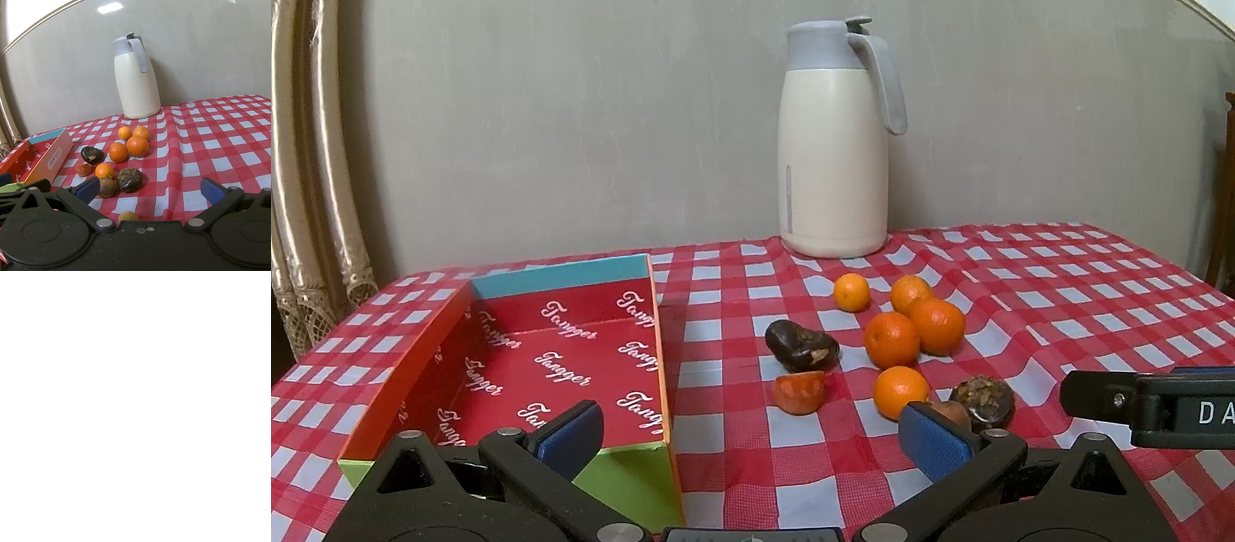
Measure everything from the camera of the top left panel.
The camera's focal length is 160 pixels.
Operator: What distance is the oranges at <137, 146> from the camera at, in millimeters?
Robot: about 286 mm
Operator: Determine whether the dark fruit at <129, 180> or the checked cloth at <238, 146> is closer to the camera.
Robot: the dark fruit
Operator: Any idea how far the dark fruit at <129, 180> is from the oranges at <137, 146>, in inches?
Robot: about 3.3 in
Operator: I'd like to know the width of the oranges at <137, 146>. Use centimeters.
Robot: about 4.3 cm
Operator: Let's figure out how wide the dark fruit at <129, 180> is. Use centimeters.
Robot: about 4.0 cm
